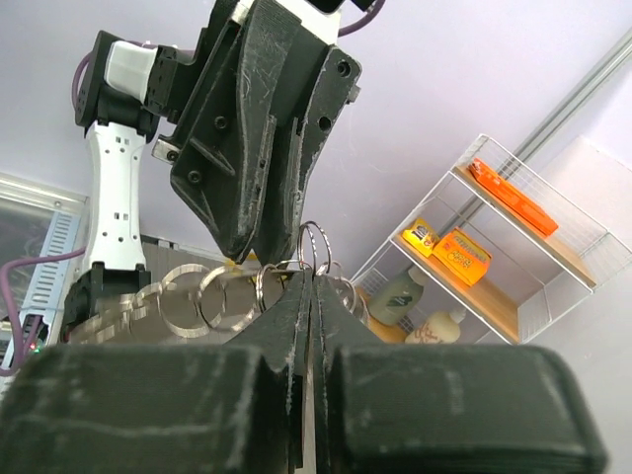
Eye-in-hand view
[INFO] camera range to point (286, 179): 17.3 cm
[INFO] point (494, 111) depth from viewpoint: 81.4 cm
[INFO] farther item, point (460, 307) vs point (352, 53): point (460, 307)
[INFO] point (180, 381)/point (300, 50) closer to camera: point (180, 381)
